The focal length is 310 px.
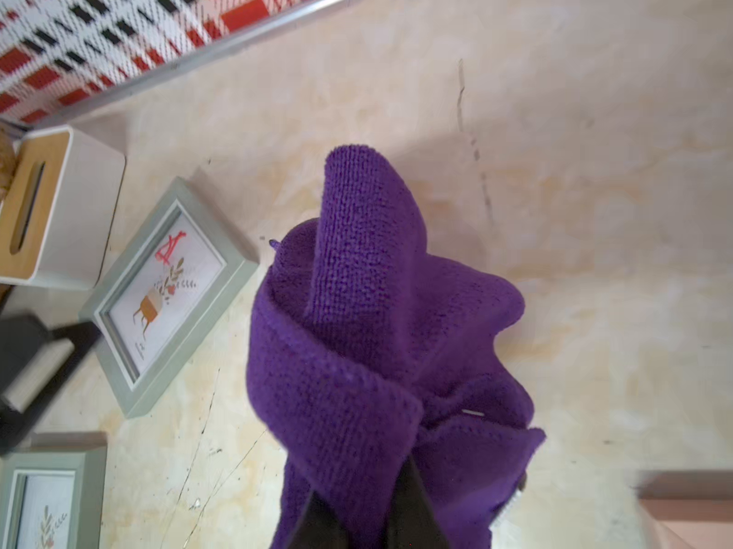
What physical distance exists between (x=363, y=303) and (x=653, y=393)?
0.716 ft

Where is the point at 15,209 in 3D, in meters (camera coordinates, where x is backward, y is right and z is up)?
(-0.371, -0.434, 0.075)

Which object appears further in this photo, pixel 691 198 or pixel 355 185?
pixel 691 198

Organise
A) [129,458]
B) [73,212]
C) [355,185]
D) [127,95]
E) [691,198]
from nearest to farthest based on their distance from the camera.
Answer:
[355,185], [691,198], [129,458], [73,212], [127,95]

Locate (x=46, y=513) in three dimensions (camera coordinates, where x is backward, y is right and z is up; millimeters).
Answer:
(-332, -350, -243)

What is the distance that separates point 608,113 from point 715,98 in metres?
0.060

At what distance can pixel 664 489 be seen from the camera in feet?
0.599

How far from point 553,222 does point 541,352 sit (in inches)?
3.48

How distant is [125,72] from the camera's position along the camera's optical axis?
463mm

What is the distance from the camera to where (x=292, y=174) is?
31.8 cm

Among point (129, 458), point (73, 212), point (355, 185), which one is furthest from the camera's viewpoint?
point (73, 212)

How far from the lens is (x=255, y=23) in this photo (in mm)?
394

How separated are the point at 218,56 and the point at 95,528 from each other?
1.727 feet

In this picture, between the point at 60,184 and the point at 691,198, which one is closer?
the point at 691,198

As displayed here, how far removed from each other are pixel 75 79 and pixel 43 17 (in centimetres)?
9.8

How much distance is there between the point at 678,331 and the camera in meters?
0.194

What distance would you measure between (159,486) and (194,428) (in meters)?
0.062

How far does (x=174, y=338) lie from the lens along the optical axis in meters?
0.314

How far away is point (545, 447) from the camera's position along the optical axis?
0.204m

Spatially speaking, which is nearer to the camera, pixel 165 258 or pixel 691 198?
pixel 691 198

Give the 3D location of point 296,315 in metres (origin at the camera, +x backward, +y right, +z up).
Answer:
(-0.080, -0.018, -0.010)

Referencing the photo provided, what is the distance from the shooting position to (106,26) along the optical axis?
1.311ft

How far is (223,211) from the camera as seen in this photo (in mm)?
342
